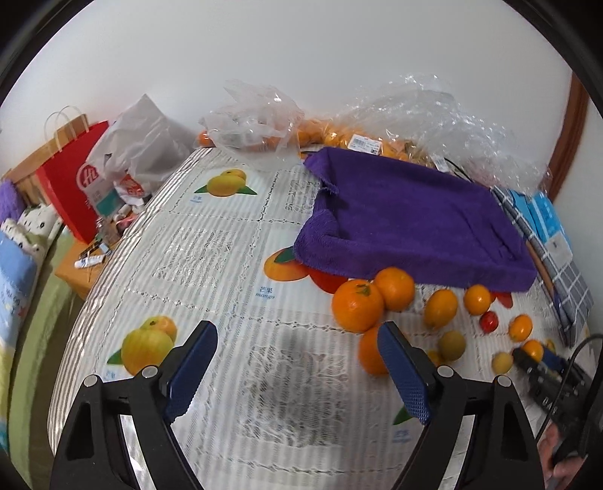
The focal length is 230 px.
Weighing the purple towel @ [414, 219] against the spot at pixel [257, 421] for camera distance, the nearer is the spot at pixel [257, 421].
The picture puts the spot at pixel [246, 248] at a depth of 9.3 inches.
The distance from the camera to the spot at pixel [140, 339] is 6.3 inches.
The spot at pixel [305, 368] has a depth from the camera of 6.5 inches.
